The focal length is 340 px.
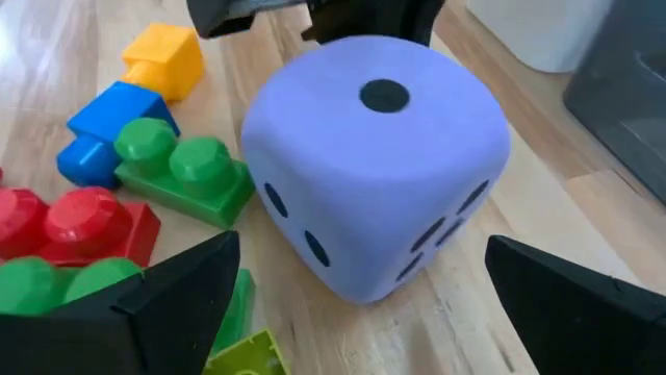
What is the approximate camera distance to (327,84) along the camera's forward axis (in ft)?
0.380

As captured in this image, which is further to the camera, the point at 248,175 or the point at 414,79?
the point at 248,175

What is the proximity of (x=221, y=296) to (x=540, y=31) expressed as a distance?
26.5 cm

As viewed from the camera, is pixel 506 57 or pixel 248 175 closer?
pixel 248 175

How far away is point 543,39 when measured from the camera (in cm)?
23.5

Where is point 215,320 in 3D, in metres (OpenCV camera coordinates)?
(-0.032, 0.035, 0.090)

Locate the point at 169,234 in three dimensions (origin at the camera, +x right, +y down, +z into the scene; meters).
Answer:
(-0.084, 0.023, 0.172)

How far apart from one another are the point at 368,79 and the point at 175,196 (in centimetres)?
10.8

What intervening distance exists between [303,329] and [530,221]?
130 mm

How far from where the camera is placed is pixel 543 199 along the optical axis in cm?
18.7

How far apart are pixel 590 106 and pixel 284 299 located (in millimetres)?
219

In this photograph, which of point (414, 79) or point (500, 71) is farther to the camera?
point (500, 71)

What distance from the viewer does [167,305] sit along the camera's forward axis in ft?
0.225

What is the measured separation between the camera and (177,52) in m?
0.214

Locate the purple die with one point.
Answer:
(376, 156)

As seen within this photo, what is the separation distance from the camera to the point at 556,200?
0.188 m

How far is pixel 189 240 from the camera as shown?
0.559 ft

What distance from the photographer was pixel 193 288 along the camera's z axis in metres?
0.078
